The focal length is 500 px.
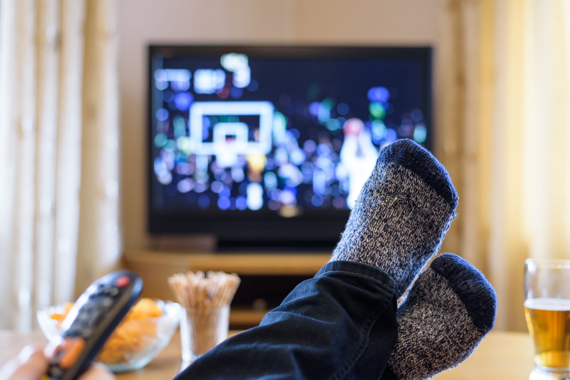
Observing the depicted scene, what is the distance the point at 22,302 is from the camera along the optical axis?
62.6 inches

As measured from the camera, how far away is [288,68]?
6.45ft

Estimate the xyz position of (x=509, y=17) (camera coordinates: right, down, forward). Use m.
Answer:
(0.79, -0.61, 1.76)

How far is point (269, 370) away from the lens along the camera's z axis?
18.5 inches

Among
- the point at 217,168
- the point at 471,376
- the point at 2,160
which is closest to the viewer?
the point at 471,376

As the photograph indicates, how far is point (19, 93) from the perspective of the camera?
1.61 metres

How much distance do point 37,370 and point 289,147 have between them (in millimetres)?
1625

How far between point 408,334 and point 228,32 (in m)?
1.87

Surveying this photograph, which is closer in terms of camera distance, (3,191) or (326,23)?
(3,191)

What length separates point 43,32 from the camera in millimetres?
1688

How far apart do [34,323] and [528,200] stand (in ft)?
5.68

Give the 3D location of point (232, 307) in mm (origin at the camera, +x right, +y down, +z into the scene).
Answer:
(-191, 432, 1822)

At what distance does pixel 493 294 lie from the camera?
635 millimetres

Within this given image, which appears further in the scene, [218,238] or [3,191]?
[218,238]

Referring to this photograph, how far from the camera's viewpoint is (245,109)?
194cm

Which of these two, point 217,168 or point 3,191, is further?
point 217,168

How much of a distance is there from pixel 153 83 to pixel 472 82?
1226mm

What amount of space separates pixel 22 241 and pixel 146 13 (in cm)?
114

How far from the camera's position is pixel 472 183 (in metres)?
1.89

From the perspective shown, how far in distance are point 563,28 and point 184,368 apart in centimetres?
152

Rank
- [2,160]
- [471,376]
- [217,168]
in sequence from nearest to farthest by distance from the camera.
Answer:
[471,376] → [2,160] → [217,168]

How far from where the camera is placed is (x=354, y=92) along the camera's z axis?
6.45ft

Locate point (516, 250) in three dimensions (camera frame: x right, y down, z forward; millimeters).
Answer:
(821, 217, 1770)
